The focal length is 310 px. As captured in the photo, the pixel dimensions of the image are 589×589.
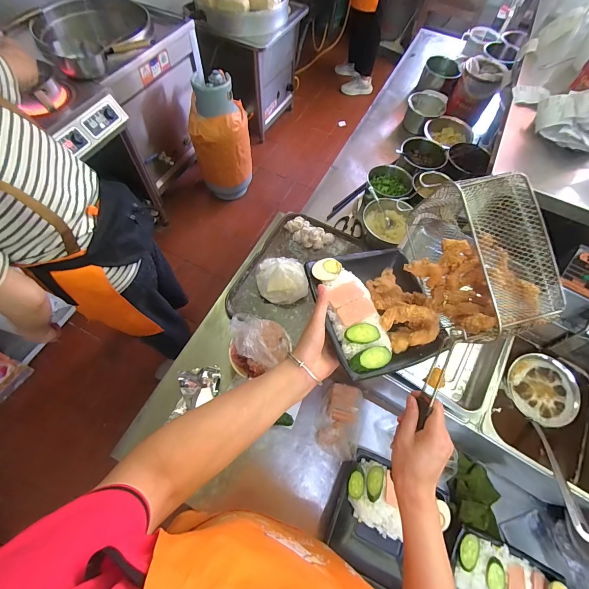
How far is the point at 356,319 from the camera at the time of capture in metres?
0.477

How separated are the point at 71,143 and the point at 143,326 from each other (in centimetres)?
80.6

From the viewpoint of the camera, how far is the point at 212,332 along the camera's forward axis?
0.795 metres

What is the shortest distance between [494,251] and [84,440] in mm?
1752

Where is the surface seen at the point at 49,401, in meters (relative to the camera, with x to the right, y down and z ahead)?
(-1.073, 0.467, 1.344)

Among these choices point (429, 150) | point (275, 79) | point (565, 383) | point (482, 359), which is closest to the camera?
point (482, 359)

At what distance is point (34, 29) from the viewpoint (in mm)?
1338

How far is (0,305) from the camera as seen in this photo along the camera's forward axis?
1.838 feet

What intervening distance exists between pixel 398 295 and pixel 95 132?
135.1 centimetres

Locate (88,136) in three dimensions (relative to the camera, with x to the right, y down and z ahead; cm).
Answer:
(-80.6, -61.7, 120.2)

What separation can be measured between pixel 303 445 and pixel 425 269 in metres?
0.472

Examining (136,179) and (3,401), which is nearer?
(3,401)

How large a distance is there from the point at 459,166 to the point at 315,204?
48.6 centimetres

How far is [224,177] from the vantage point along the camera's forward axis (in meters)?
1.748

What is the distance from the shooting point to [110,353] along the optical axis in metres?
1.460

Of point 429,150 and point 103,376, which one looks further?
point 103,376

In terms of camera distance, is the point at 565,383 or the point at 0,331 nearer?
the point at 565,383

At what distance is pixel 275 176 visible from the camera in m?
2.102

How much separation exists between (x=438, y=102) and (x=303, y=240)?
793 millimetres

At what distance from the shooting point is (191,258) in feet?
5.663

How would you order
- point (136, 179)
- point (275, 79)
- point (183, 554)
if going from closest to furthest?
1. point (183, 554)
2. point (136, 179)
3. point (275, 79)

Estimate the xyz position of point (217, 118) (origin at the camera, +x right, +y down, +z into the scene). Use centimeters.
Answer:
(-37.6, -86.4, 150.8)

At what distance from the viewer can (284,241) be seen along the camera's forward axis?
0.932 meters
